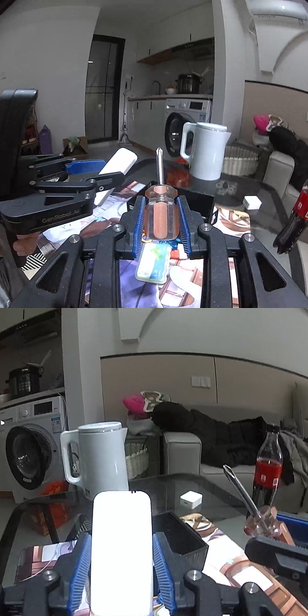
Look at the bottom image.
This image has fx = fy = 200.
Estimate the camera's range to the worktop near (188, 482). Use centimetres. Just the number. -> 70.5
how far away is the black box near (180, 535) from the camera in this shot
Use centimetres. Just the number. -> 33.7
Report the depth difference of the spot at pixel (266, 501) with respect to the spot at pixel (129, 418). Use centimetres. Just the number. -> -111.5
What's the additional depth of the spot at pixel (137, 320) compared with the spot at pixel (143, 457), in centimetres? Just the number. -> 26.3
